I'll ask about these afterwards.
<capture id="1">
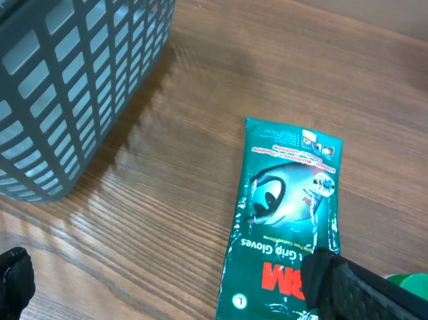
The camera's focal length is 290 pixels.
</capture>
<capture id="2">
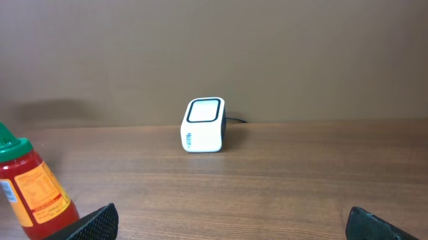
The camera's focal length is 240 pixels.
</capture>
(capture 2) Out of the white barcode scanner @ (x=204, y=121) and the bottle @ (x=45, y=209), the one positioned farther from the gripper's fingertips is the white barcode scanner.
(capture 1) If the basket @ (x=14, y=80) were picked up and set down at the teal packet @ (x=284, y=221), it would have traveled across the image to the right.
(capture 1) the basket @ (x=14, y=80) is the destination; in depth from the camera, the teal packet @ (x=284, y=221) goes closer
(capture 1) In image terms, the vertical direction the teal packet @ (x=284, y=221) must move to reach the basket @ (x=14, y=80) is up.
